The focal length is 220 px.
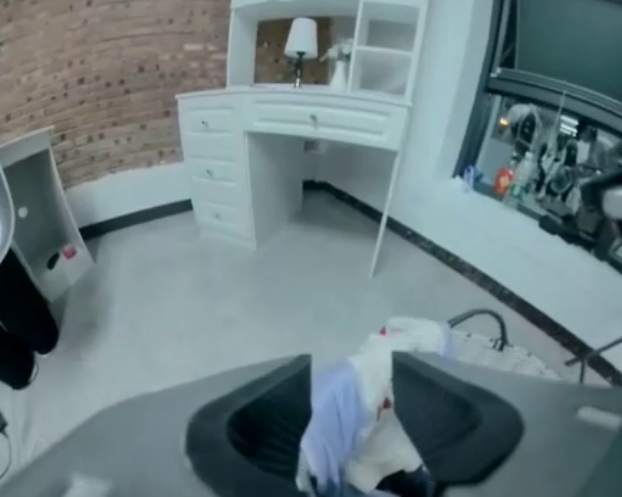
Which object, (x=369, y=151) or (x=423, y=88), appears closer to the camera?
(x=423, y=88)

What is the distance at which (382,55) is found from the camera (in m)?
0.77

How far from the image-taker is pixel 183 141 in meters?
0.92

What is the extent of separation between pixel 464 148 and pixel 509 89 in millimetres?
428

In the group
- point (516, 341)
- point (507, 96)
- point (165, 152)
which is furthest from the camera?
point (165, 152)

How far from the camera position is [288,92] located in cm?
65.5

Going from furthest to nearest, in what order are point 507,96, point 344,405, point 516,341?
point 507,96
point 516,341
point 344,405

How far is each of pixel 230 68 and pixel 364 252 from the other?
1.29 metres

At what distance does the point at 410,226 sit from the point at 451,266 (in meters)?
0.35

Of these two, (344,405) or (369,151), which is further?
(369,151)

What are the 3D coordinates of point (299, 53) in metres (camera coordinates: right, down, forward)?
(-0.086, -0.920, 0.831)

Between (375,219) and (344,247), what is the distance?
45.1cm

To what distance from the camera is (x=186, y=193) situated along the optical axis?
1.44 meters

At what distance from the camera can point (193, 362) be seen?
25.10 inches

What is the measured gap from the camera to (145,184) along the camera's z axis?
1269 millimetres

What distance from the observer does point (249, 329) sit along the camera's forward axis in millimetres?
755

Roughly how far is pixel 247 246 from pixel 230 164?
421 mm

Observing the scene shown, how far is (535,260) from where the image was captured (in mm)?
664

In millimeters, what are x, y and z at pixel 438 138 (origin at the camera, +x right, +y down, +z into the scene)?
(641, -571, 922)

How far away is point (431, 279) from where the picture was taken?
3.260 feet

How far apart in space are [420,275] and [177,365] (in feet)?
3.60

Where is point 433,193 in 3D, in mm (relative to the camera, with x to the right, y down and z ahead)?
(660, -306, 1050)

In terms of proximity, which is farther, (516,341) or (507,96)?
(507,96)
